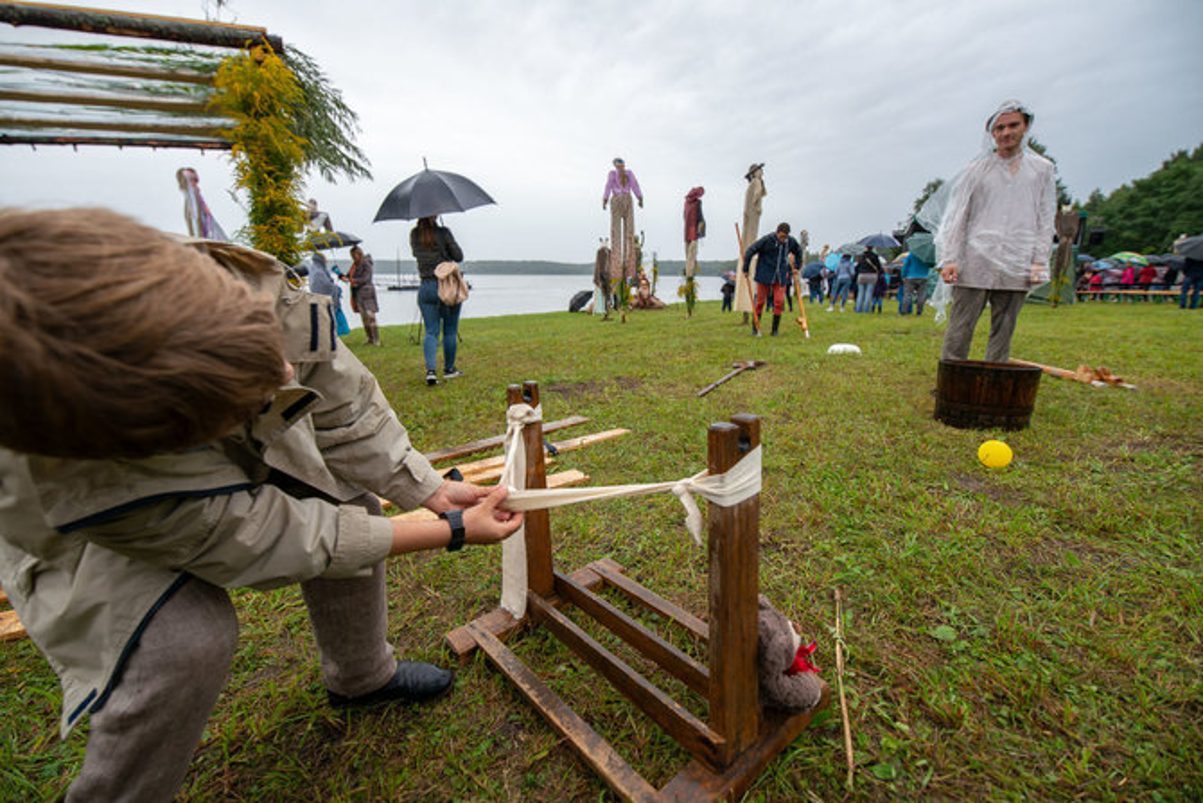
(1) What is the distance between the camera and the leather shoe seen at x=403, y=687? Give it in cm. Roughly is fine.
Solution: Its depth is about 113 centimeters.
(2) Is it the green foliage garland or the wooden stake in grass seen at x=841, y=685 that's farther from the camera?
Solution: The green foliage garland is the farther one.
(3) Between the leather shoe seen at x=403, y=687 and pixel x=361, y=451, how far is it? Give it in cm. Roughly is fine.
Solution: It's about 47 centimeters.
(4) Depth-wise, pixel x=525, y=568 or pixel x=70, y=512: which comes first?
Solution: That would be pixel x=70, y=512.
